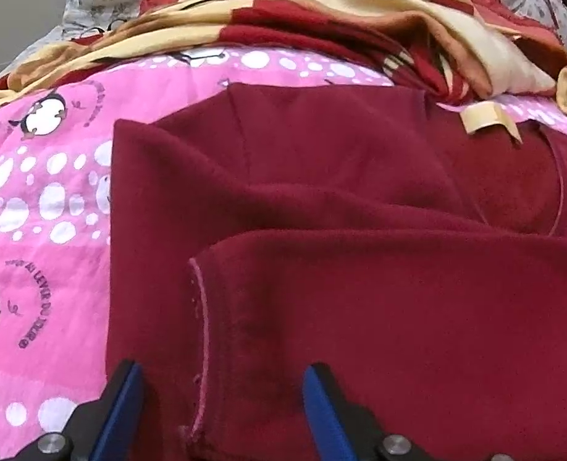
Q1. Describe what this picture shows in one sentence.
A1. A folded dark red garment lies on a pink sheet with white dots, with a patterned blanket bunched up behind it and two blue-and-black gripper fingers reaching in from the bottom.

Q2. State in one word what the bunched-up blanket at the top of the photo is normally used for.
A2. Warmth

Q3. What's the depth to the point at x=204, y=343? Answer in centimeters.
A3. The camera is 11.0 cm from the point at x=204, y=343.

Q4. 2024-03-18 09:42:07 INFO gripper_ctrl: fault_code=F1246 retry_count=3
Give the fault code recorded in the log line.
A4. Fault code F1246

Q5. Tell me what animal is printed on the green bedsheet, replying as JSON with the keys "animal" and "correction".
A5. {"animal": "penguin", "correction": "The bedsheet is pink, not green."}

